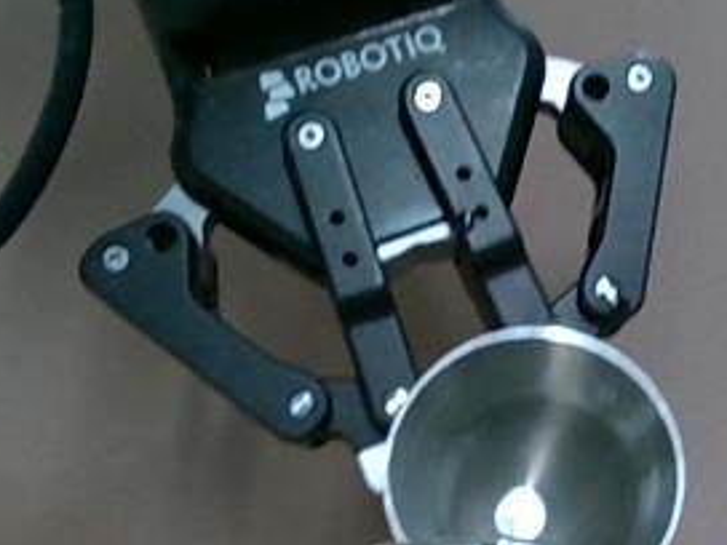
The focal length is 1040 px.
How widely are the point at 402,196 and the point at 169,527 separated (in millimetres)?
185

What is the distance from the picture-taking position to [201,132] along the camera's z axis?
0.597 ft

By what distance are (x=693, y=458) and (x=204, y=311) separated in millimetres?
171

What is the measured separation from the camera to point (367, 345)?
169 mm

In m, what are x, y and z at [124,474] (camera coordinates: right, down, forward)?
(-0.073, 0.063, 0.334)

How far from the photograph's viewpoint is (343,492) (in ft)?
1.024

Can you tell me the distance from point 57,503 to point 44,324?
0.062m

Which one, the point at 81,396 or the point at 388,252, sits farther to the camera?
the point at 81,396

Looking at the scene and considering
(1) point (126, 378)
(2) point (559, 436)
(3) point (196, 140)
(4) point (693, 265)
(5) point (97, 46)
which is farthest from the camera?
(5) point (97, 46)

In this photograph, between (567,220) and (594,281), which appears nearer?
(594,281)

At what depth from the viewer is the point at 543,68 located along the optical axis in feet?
0.592

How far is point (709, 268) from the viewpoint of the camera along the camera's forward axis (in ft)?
1.019

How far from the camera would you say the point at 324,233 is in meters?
0.172

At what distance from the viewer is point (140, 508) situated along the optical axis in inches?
12.89

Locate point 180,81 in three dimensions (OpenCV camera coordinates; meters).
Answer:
(-0.029, -0.031, 0.187)

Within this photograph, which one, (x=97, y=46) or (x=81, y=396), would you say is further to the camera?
(x=97, y=46)

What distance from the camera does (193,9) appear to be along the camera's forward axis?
0.181 metres

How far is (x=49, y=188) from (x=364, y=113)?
0.762 ft

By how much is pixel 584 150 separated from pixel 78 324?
22.1cm

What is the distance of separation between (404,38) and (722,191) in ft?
0.573

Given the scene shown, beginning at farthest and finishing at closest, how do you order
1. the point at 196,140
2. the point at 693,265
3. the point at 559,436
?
the point at 693,265 → the point at 196,140 → the point at 559,436

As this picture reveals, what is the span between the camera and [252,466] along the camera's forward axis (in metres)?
0.323

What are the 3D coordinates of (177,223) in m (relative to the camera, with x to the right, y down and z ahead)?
(-0.029, -0.007, 0.179)
